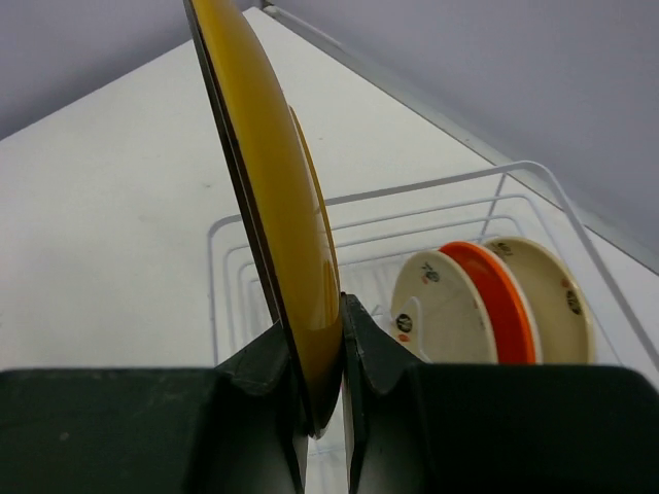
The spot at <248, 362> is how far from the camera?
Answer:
From the viewpoint of this photo, the spot at <248, 362> is 3.3 inches away.
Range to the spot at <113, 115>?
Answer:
Seen from the camera, the spot at <113, 115> lies at a depth of 23.2 inches.
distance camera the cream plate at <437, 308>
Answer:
The cream plate at <437, 308> lies at roughly 13.0 inches from the camera.
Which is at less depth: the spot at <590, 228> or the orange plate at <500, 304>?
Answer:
Between the spot at <590, 228> and the orange plate at <500, 304>, the one that comes first in depth is the orange plate at <500, 304>.
